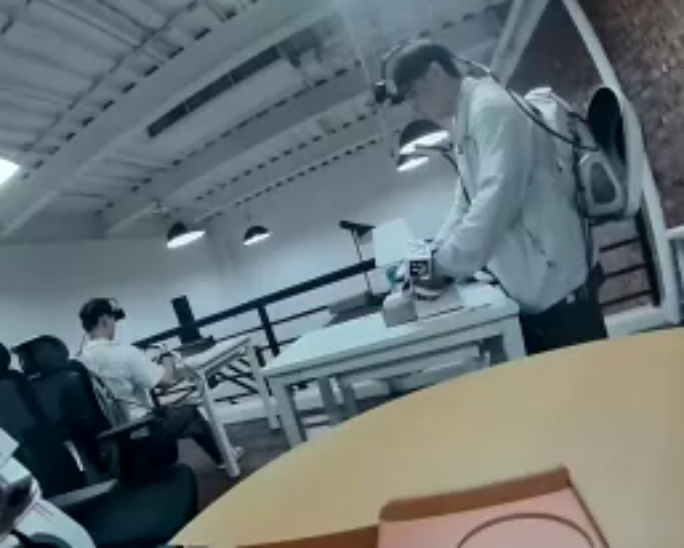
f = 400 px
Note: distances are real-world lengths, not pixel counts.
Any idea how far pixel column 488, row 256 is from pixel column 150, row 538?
1199 mm
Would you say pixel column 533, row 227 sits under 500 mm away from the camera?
no
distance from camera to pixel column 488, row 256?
1151 mm
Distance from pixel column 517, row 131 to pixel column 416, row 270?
466 mm
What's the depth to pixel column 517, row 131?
1098 mm
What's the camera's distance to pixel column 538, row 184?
1134 mm
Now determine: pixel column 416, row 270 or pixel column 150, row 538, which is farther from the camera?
pixel column 416, row 270
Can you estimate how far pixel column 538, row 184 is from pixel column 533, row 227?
113 mm
